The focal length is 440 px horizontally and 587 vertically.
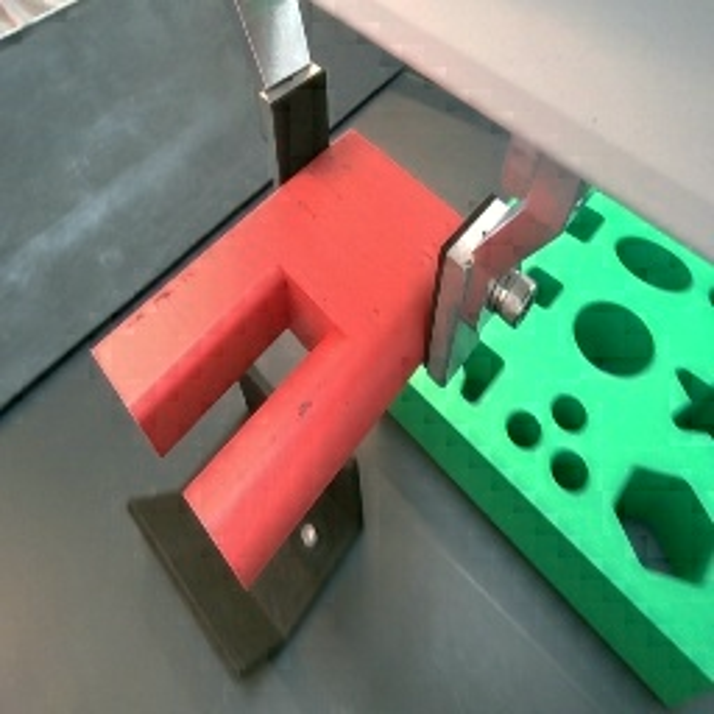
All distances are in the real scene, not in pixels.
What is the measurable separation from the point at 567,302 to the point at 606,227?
0.258 ft

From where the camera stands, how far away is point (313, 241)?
13.5 cm

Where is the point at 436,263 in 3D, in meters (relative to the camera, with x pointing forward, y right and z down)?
(0.132, 0.027, -0.021)

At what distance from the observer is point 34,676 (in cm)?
27.8

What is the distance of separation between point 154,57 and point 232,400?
298mm

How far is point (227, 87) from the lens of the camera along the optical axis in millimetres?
486

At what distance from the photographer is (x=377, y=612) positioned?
279 mm

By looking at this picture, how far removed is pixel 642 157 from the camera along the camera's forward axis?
2.41 inches

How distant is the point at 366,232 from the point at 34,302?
15.12 inches

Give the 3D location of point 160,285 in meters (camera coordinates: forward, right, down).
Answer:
(0.446, -0.194, -0.055)

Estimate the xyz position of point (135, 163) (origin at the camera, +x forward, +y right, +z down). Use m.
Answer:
(0.436, -0.216, -0.147)

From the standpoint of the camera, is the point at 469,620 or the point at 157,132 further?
the point at 157,132

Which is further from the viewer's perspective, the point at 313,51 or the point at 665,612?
the point at 313,51

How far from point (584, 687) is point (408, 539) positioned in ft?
0.389

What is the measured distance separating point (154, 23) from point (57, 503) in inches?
14.67

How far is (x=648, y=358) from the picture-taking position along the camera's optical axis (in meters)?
0.303

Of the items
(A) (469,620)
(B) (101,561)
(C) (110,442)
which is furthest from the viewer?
(C) (110,442)

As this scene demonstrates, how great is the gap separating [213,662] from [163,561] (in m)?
0.058

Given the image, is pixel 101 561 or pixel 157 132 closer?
pixel 101 561

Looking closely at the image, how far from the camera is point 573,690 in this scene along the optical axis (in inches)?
9.86

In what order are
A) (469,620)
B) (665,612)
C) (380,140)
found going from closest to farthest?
(665,612) → (469,620) → (380,140)

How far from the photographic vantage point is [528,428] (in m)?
0.287

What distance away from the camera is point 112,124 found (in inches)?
16.94
